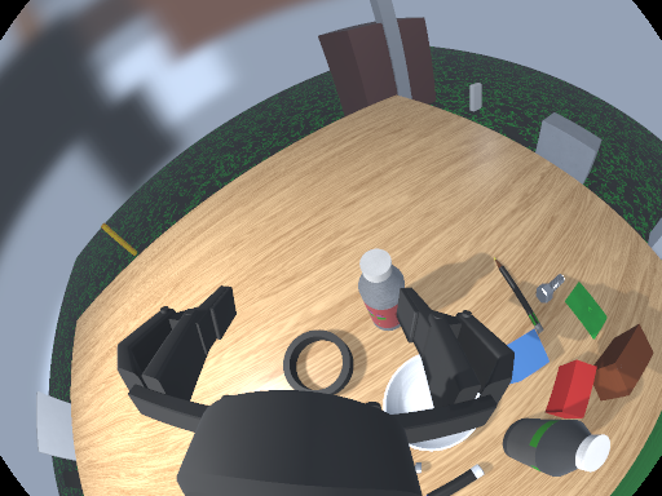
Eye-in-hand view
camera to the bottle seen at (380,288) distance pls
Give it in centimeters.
It's 23.1 centimeters away.
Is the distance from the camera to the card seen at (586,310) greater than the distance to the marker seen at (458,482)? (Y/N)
Y.
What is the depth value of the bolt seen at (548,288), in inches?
I'd estimate 9.6 inches.
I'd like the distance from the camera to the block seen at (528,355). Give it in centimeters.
Estimated at 19.5 centimeters.
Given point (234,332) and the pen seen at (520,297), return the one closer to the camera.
The pen seen at (520,297), I think.
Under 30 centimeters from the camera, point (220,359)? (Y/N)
N.
